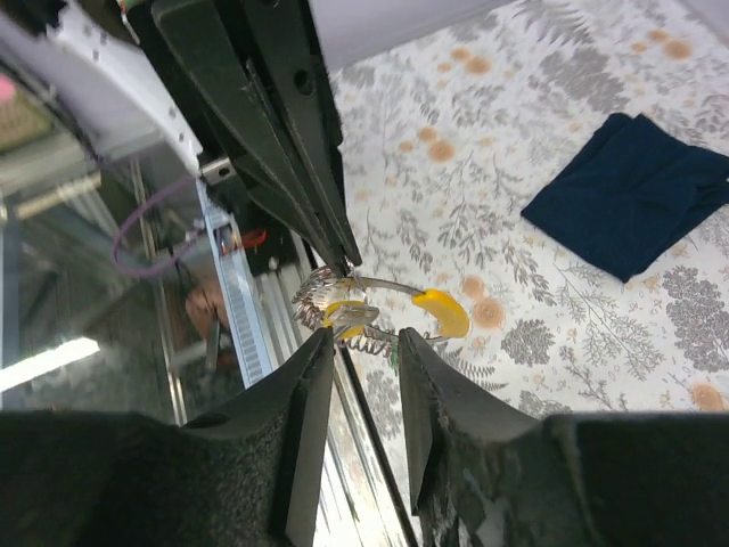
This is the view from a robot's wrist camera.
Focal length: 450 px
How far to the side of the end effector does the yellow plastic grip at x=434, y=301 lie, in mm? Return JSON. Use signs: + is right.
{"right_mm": 34}

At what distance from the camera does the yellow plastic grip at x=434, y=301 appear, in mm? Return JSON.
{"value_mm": 225}

